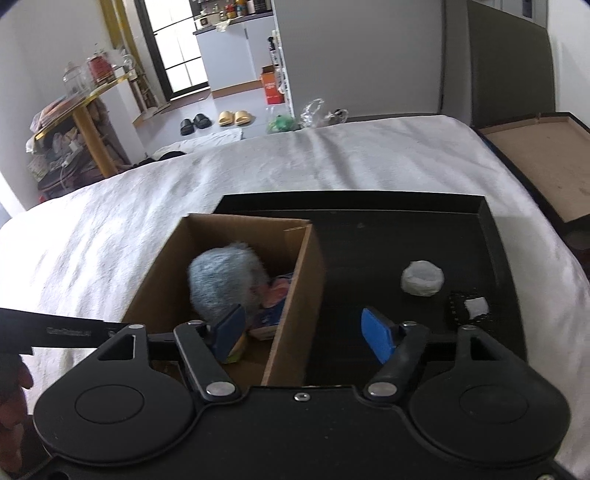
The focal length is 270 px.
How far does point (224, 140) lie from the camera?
160.7 cm

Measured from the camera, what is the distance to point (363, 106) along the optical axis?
140.9cm

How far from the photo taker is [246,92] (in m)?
2.282

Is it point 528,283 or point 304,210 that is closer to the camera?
point 528,283

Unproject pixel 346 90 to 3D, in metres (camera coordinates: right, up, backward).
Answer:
(0.242, 0.834, -1.336)

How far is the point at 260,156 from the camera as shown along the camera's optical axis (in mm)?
555

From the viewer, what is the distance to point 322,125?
4.453 ft

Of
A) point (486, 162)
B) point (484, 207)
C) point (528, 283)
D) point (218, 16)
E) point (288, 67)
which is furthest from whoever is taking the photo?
point (218, 16)

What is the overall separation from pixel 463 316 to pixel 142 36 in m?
3.516

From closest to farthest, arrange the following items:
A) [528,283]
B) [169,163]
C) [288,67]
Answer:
[528,283], [169,163], [288,67]

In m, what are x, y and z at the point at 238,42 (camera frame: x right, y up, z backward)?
(-0.582, 1.812, -1.963)

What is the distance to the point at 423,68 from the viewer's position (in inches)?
48.33

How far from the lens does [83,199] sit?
1.985 feet

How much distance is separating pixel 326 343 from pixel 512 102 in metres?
0.785

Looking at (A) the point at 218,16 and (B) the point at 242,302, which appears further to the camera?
(A) the point at 218,16

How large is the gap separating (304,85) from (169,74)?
2241 mm

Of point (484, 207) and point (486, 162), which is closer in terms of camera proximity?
point (484, 207)

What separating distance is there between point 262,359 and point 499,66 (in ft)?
2.737

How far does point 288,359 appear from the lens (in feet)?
0.625

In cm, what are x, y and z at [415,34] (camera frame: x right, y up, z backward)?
(61.0, 112.4, -107.2)

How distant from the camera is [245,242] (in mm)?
292

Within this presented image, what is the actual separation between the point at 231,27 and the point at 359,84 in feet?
4.956

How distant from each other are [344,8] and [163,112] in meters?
2.314
